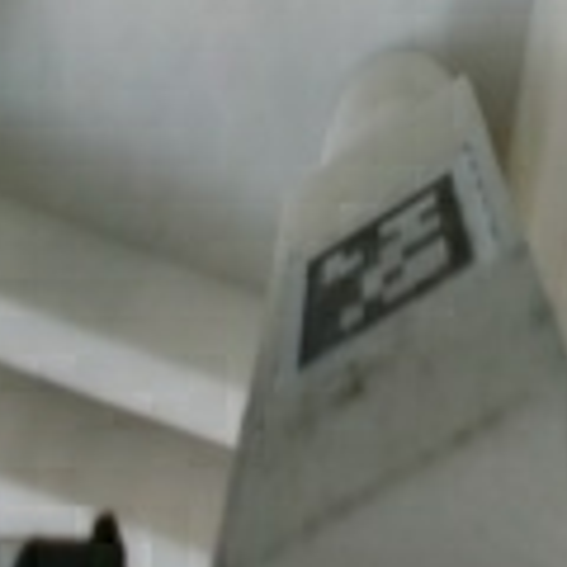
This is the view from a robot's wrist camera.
(1) What distance is the spot at (328,92) from the camera at?
Solution: 13.7cm
(2) For this image, determine the depth of the spot at (375,229).
Solution: 9.0cm
(3) Work out whether the spot at (541,314) or the spot at (63,300) is the more distant one.
Solution: the spot at (63,300)
(4) Depth reading at the spot at (309,323)?
Solution: 8.2cm
(5) How far into the scene is the spot at (134,87), counting from the camera?
Solution: 14.0cm
(6) What depth would a depth sensor at the camera report for the spot at (214,233)?
Solution: 14.4cm
